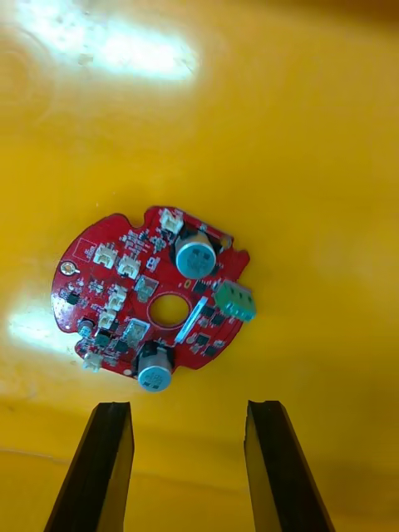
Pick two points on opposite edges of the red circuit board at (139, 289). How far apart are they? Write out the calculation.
Real span ≈ 7.4 cm
Edge pixels: (53, 280), (213, 298)
Span in pixels = √((213 - 53)² + (298 - 280)²) = 161 px
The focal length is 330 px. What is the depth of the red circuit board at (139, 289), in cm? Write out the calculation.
Distance = focal length × real span / span in pixels = 330 × 7.4 / 161 = 15.2 cm
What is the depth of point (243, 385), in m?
0.179
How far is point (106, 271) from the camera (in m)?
0.144
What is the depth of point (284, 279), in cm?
15.6
